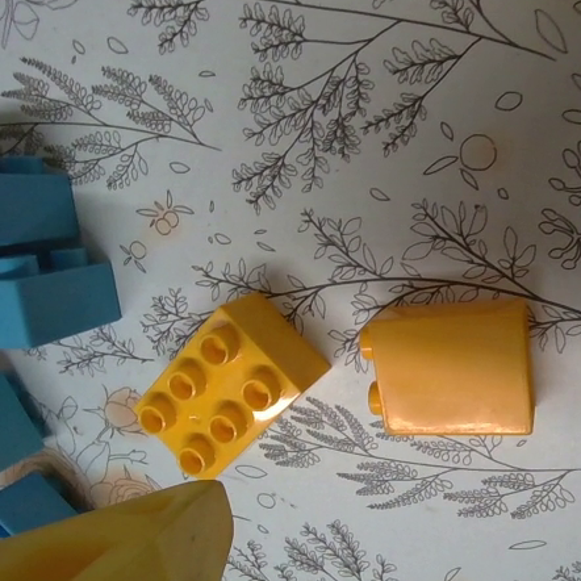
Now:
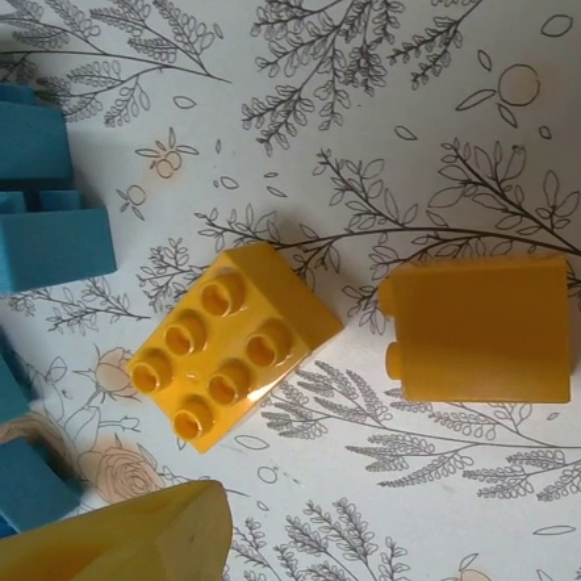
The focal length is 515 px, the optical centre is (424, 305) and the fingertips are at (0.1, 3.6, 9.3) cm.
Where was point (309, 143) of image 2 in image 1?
[293, 204]
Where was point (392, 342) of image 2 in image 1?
[373, 381]
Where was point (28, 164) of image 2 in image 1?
[39, 228]
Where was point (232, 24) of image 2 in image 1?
[220, 99]
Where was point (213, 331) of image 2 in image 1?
[212, 378]
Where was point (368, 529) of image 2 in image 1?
[360, 547]
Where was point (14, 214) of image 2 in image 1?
[28, 277]
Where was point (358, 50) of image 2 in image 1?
[334, 122]
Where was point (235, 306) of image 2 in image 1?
[232, 356]
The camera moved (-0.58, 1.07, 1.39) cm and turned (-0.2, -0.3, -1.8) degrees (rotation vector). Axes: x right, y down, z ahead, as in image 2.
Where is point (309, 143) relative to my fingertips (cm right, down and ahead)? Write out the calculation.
In image 1: (293, 204)
Lens distortion: small
Corrected for the turn = (293, 204) rotated by (0.2, 0.3, 1.8) degrees = (299, 198)
Disparity in y = 198 - 143 = 55 px
Pixels from centre = 198 - 305 = -107 px
Depth = (focal length * move down - pixels from centre * move ahead) / disparity = (515 * 1.07 - (-107) * 1.39) / 55 = (551.05 - (-148.73)) / 55 = 699.78 / 55 = 12.7 cm
Right of the camera = (x - centre x) * depth / focal length = (309 - 424) * 12.7 / 515 = -2.8 cm
Down from the camera = (y - centre y) * depth / focal length = (143 - 305) * 12.7 / 515 = -4.0 cm
Offset = (right, down, depth) - fingertips = (-2.8, -4.0, 12.7) - (0.1, 3.6, 9.3) = (-2.9, -7.6, 3.4) cm
If I closed now, would that point be between the fingertips? no
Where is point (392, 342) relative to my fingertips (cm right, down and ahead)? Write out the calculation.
In image 1: (373, 381)
Lens distortion: small
Corrected for the turn = (373, 381) rotated by (0.2, 0.3, 1.8) degrees = (373, 378)
Disparity in y = 378 - 342 = 36 px
Pixels from centre = 378 - 305 = 73 px
Depth = (focal length * move down - pixels from centre * move ahead) / disparity = (515 * 1.07 - 73 * 1.39) / 36 = (551.05 - 101.47) / 36 = 449.58 / 36 = 12.5 cm
Right of the camera = (x - centre x) * depth / focal length = (392 - 424) * 12.5 / 515 = -0.8 cm
Down from the camera = (y - centre y) * depth / focal length = (342 - 305) * 12.5 / 515 = 0.9 cm
Offset = (right, down, depth) - fingertips = (-0.8, 0.9, 12.5) - (0.1, 3.6, 9.3) = (-0.9, -2.7, 3.2) cm
If I closed now, would that point be between the fingertips? no
